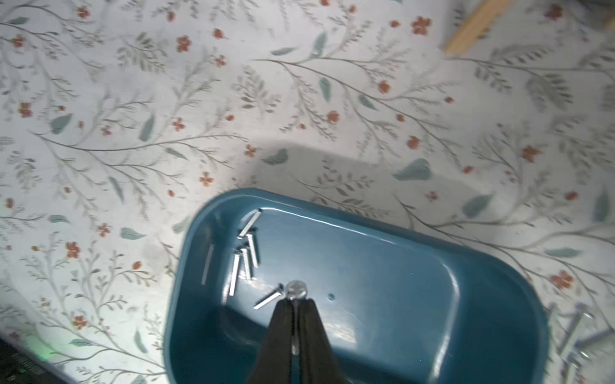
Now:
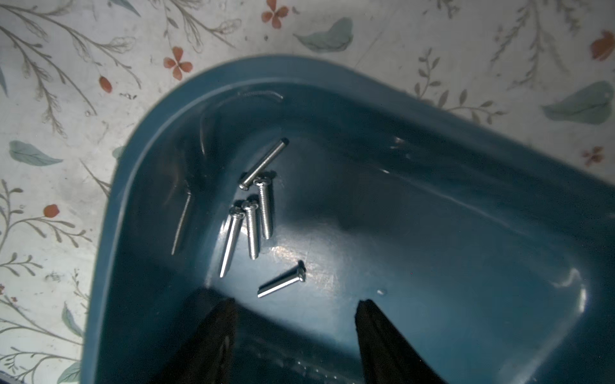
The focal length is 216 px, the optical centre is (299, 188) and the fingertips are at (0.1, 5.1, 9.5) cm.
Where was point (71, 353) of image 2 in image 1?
[137, 367]
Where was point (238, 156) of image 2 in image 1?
[236, 221]
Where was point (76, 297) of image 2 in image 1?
[144, 322]
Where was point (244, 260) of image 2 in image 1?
[244, 283]
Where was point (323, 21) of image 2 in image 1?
[273, 151]
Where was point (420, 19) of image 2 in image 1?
[318, 144]
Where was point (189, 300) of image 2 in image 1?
[212, 313]
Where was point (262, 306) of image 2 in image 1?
[258, 315]
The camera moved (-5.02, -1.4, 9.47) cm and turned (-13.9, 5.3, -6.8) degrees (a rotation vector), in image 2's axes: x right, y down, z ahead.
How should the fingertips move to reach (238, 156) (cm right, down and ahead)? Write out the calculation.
Same point in image 1: (236, 221)
Lens distortion: small
Corrected for the turn = (236, 221) rotated by (13.9, -5.3, 6.8) degrees = (213, 159)
Shift in x = 213 - 238 = -25 px
Pixels from centre = 213 - 299 = -86 px
Depth = (focal length * move right - pixels from centre * move ahead) / shift = (216 * (-5.02) - (-86) * 9.47) / (-25) = (-1084.32 - (-814.42)) / (-25) = -269.9 / (-25) = 10.8 cm
Right of the camera = (x - centre x) * depth / focal length = (238 - 299) * 10.8 / 216 = -3.1 cm
Down from the camera = (y - centre y) * depth / focal length = (156 - 188) * 10.8 / 216 = -1.6 cm
Offset = (right, down, depth) - fingertips = (-3.1, -1.6, 10.8) - (0.1, 5.1, 9.5) = (-3.2, -6.7, 1.3) cm
If I closed now, would that point be between the fingertips? no
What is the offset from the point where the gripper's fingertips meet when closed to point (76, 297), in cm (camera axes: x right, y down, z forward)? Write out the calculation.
Same point in image 1: (144, 322)
Lens distortion: small, but non-square pixels can throw off triangulation
Estimated depth ~ 14.9 cm
Right of the camera ~ -15.4 cm
Down from the camera ~ 7.1 cm
Offset = (right, down, depth) - fingertips = (-15.4, 7.1, 14.9) - (0.1, 5.1, 9.5) = (-15.5, 2.0, 5.4) cm
If I closed now, would that point be between the fingertips? no
